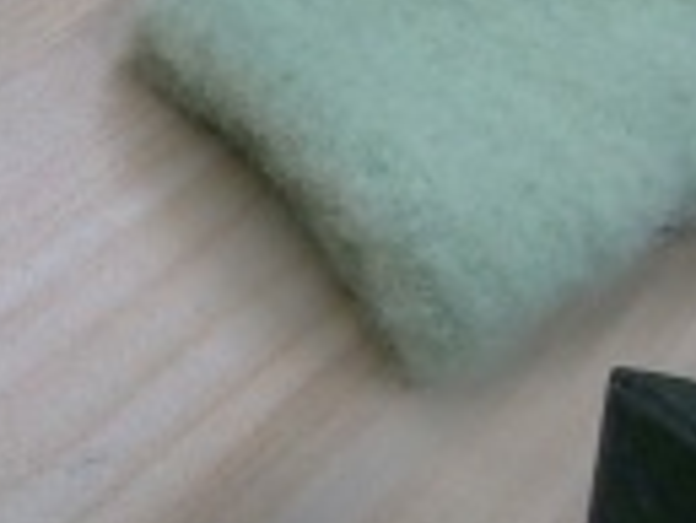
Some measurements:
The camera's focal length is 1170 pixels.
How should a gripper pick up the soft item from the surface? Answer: It should pinch the fabric gently near an edge and lift it slowly.
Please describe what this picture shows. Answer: The picture shows a blurry, close view of a soft, pale-green fabric item on a light wood-grain surface, with part of a dark object at the lower right edge.
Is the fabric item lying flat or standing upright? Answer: Lying flat
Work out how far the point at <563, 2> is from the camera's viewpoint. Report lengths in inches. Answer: 6.4
